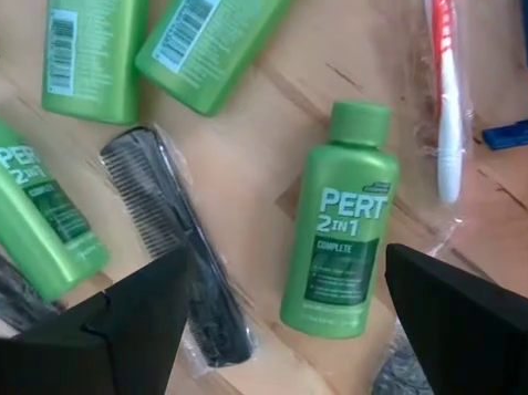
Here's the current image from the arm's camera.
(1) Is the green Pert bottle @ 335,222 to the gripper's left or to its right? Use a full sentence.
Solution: The green Pert bottle @ 335,222 lies to the gripper's right.
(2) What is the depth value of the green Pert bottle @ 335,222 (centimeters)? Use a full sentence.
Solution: Relative to the camera, the green Pert bottle @ 335,222 sits at a depth of 14.1 cm.
